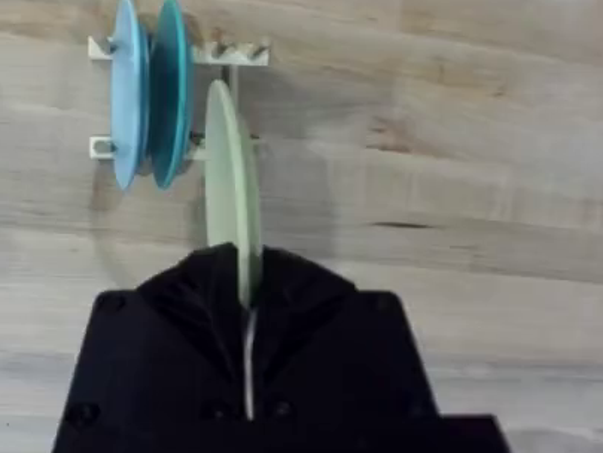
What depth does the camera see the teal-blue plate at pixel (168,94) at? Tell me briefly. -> Depth: 29.9 cm.
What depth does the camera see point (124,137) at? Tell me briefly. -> Depth: 32.1 cm.
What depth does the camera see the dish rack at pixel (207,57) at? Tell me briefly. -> Depth: 37.9 cm.
